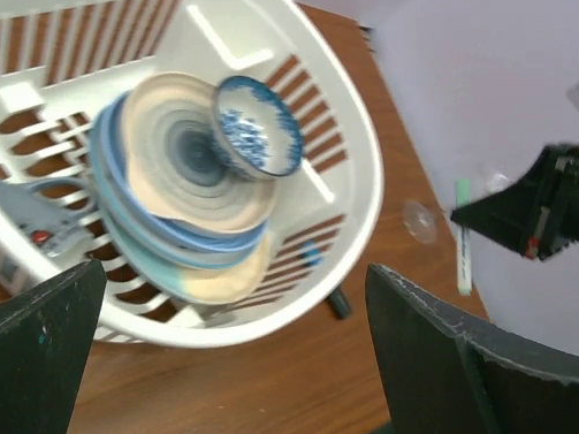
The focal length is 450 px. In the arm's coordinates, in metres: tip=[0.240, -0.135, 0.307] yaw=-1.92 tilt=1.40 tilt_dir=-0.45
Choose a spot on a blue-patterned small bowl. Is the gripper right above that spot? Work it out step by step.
Blue-patterned small bowl: pixel (258, 139)
Where the gripper would land: (48, 386)
Offset right in the picture ≈ 0.154 m
Offset up in the picture ≈ 0.267 m
Picture right, in the arm's axes = (cos(yaw), sin(yaw)) = (cos(-1.92), sin(-1.92)) = (-0.342, -0.940)
Picture up, in the arm's axes = (-sin(yaw), cos(yaw)) = (0.940, -0.342)
Move = offset right × picture right + offset up × picture up = 0.154 × (-0.342, -0.940) + 0.267 × (0.940, -0.342) = (0.198, -0.236) m
Goal = tip + move = (0.240, -0.135) + (0.198, -0.236) = (0.438, -0.371) m
Distance to move = √(0.198² + (-0.236)²) = 0.308 m
Lined up (within 0.02 m)? 0.308 ≥ 0.02, so no
